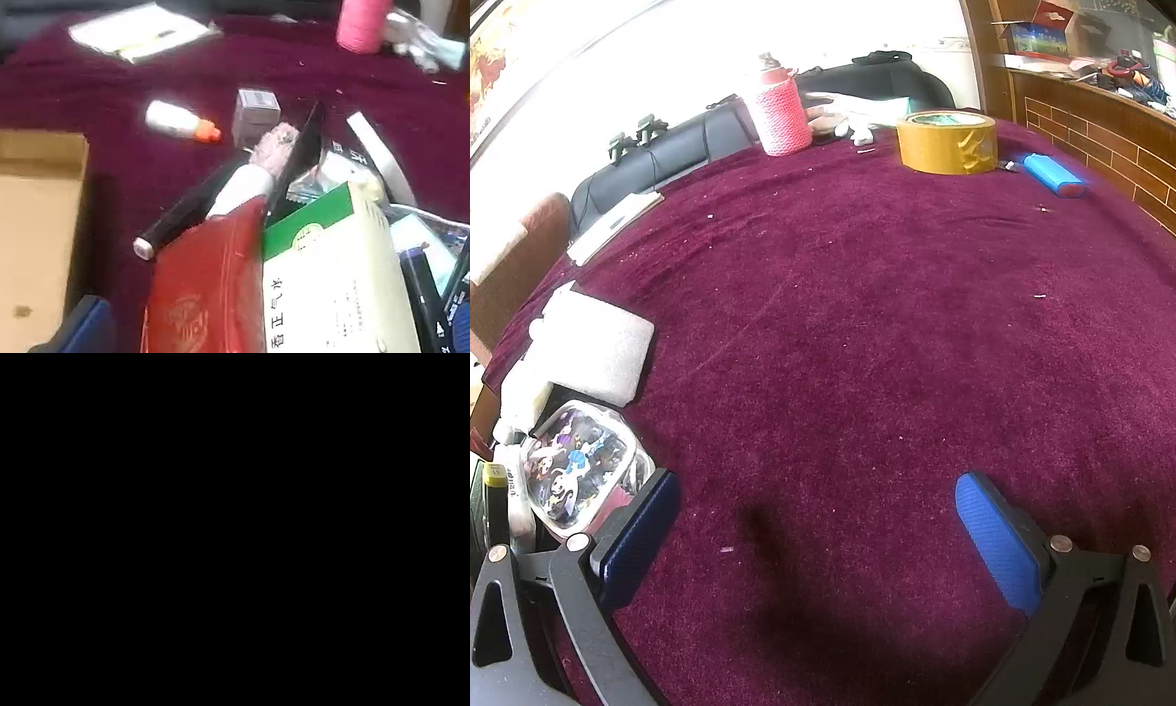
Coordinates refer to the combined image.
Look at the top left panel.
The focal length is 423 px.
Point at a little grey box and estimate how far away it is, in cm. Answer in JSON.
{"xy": [257, 108], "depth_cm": 37.5}
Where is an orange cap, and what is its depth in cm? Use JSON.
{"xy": [207, 132], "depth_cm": 38.8}
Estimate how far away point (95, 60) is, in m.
0.519
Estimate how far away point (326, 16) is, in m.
1.562
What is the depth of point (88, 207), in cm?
28.4
